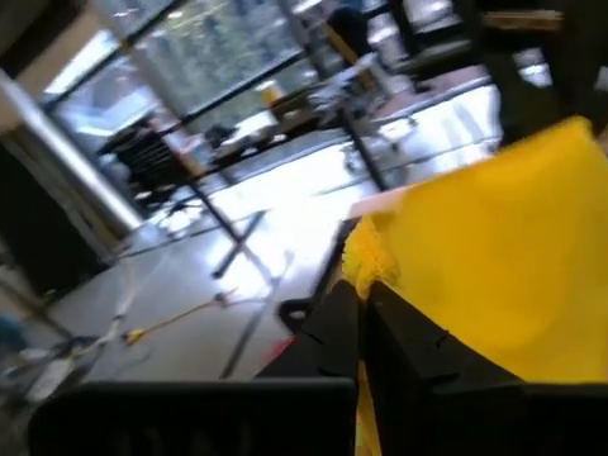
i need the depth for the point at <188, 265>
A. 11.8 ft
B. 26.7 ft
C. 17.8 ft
A
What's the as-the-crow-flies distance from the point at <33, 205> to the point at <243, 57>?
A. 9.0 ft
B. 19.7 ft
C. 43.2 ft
A
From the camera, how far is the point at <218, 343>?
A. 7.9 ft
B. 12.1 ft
A
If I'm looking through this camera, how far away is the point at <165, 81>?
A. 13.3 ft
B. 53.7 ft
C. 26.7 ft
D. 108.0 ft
A
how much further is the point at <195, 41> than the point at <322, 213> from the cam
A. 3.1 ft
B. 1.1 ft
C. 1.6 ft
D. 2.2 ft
D
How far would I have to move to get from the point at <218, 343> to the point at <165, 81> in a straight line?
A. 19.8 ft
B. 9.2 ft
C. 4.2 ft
B
